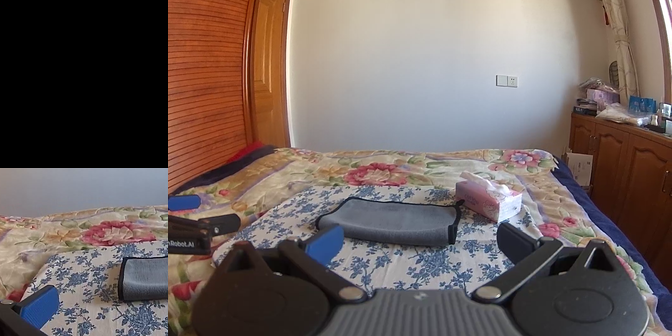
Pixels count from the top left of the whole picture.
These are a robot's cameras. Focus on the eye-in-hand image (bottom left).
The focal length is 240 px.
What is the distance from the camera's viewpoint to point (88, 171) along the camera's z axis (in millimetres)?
1768

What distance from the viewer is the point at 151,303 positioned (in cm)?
41.2

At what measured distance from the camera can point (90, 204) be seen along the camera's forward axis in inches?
73.34

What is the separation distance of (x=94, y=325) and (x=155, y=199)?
157.9 centimetres

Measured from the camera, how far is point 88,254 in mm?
674

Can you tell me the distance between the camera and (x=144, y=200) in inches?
70.31

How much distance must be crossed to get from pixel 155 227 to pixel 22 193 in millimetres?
1372

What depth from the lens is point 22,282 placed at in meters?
0.609

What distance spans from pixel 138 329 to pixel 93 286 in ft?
0.562

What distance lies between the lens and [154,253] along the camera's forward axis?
2.038ft

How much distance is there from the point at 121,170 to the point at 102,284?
141.9 centimetres

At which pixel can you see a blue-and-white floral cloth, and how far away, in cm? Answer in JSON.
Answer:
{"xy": [102, 317], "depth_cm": 39.8}

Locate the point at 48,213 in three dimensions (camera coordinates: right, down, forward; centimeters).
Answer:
(-30.2, -31.5, 194.6)

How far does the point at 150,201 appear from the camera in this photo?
178.1 centimetres

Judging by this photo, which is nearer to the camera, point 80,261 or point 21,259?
point 80,261

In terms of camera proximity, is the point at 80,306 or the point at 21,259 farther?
the point at 21,259

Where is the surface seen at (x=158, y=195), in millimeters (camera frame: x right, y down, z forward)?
(576, -439, 1752)

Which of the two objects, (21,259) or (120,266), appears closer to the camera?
(120,266)
